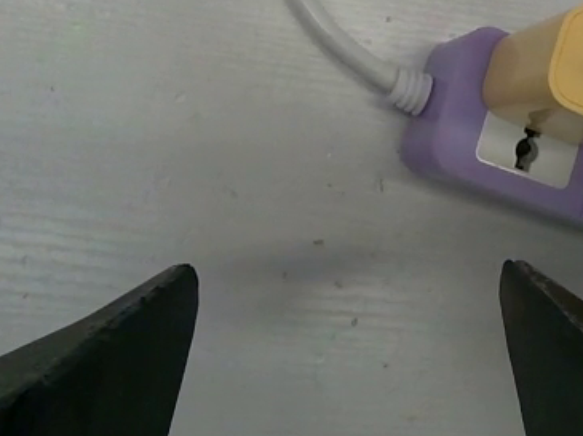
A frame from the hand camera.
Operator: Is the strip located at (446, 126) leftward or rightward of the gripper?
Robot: Looks like right.
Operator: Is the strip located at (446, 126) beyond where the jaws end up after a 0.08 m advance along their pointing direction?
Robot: nope
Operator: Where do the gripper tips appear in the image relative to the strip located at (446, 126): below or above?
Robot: In the image, the gripper tips are below the strip located at (446, 126).
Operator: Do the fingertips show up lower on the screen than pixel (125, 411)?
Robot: Nope.
